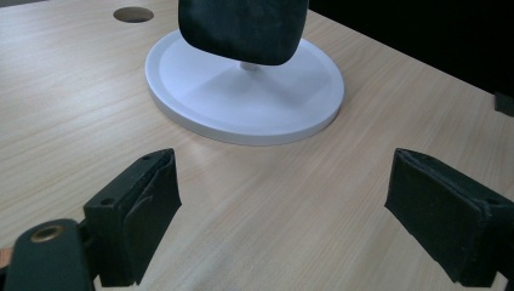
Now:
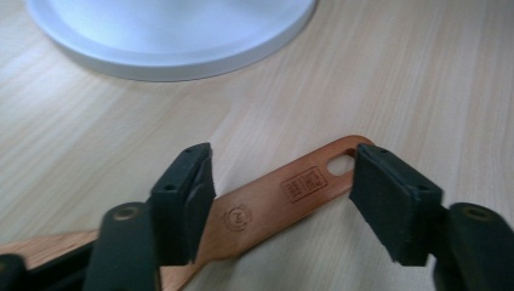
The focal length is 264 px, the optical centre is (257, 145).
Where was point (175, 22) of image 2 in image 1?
[236, 103]
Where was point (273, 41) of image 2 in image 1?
[300, 133]
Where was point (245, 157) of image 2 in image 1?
[261, 207]
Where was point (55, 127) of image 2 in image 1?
[136, 151]
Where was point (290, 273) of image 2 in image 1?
out of view
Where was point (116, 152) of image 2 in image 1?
hidden
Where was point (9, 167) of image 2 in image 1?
[100, 169]
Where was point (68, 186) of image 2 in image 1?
hidden
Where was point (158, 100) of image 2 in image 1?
[210, 151]
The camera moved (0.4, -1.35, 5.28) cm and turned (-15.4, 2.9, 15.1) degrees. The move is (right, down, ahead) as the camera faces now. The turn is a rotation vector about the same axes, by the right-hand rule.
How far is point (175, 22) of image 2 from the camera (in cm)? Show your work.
In image 1: (236, 103)
Lens distortion: small
Corrected for the turn = (236, 103) rotated by (15.4, -2.9, -15.1) degrees = (199, 35)
Shift in x = 199 − 175 = 24 px
Pixels from centre = 199 − 257 = -58 px
Depth = (focal length × move right − pixels from centre × move ahead) / shift = (264 × 0.4 − (-58) × 5.28) / 24 = (105.6 − (-306.24)) / 24 = 411.84 / 24 = 17.2 cm
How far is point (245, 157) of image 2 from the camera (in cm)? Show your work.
In image 1: (261, 207)
Lens distortion: small
Corrected for the turn = (261, 207) rotated by (15.4, -2.9, -15.1) degrees = (254, 134)
Shift in y = 134 − 157 = -23 px
Pixels from centre = 134 − 145 = -11 px
Depth = (focal length × move down − pixels from centre × move ahead) / shift = (264 × (-1.35) − (-11) × 5.28) / (-23) = (-356.4 − (-58.08)) / (-23) = -298.32 / (-23) = 13.0 cm
